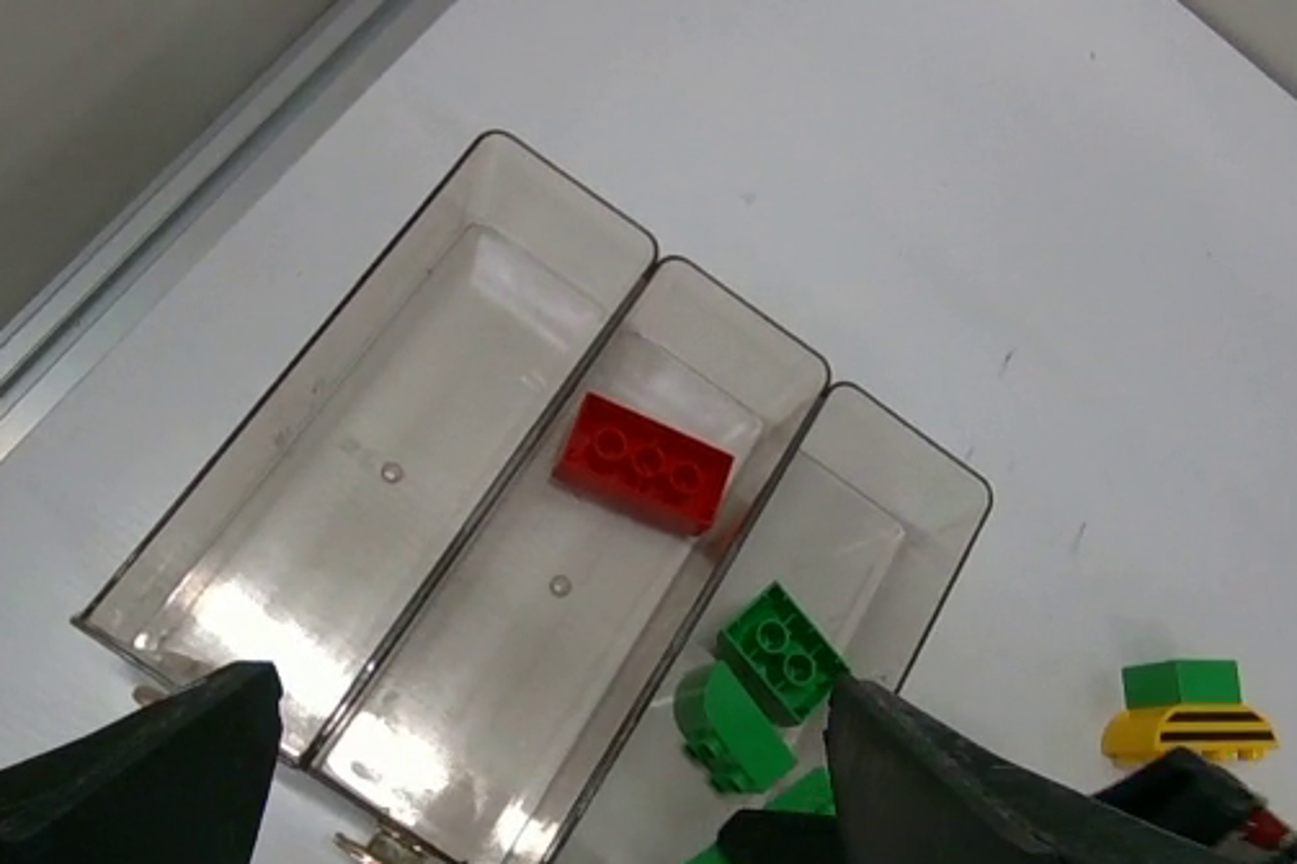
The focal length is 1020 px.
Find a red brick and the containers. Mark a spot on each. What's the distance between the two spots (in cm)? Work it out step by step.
Red brick: at (645, 457), depth ≈ 39.6 cm
Containers: at (357, 444), depth ≈ 38.8 cm
Offset in the image plane ≈ 11.1 cm
Depth offset = 39.6 − 38.8 = 0.8 cm
Total distance = √(offset in the image plane² + depth offset²) = √(11.1² + 0.8²) = 11.1 cm
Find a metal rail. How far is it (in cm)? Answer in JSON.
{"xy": [73, 341], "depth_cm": 37.9}
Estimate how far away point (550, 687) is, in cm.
38.7
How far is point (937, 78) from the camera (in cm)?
49.8
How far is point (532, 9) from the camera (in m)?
0.452
